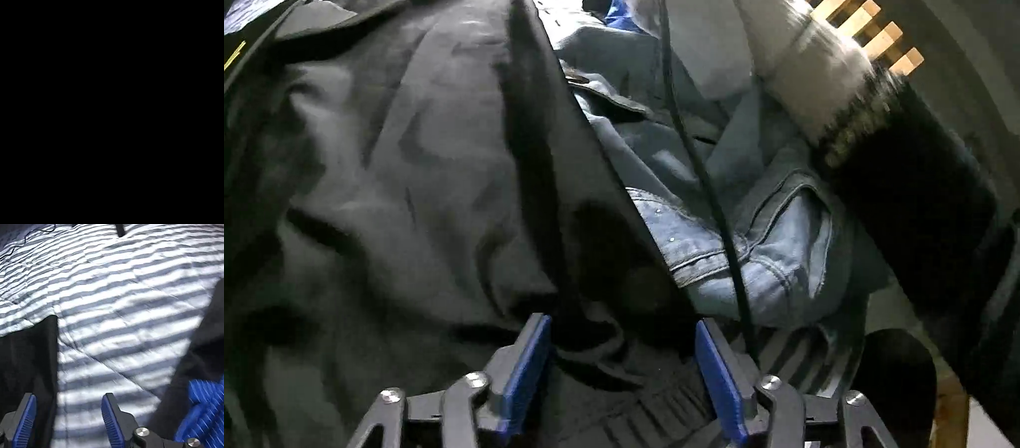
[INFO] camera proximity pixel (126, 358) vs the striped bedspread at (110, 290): pixel (126, 358)
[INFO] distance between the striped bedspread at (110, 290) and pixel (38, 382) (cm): 13
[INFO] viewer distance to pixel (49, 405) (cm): 15
